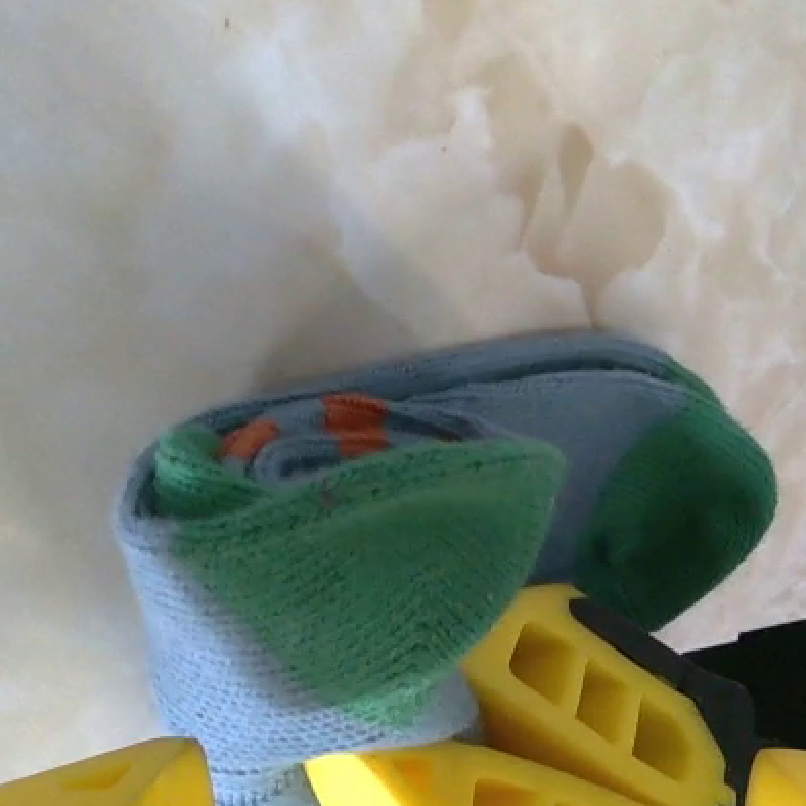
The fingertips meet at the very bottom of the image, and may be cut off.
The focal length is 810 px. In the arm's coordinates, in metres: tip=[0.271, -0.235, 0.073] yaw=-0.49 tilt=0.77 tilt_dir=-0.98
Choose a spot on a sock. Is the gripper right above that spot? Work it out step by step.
Sock: at (326, 557)
Spot straight below the gripper: (393, 686)
Error right in the picture: about -0.001 m
Error up in the picture: about 0.020 m
Picture right, in the arm's axes = (cos(yaw), sin(yaw)) = (cos(-0.49), sin(-0.49)) = (0.882, -0.471)
Picture up, in the arm's axes = (-sin(yaw), cos(yaw)) = (0.471, 0.882)
Move = error right * picture right + error up * picture up = -0.001 * (0.882, -0.471) + 0.020 * (0.471, 0.882) = (0.009, 0.018) m
Goal = tip + move = (0.271, -0.235) + (0.009, 0.018) = (0.280, -0.217) m
Distance to move = sqrt(0.009^2 + 0.018^2) = 0.02012 m
Lined up (within 0.02 m)? 0.02012 >= 0.02, so no
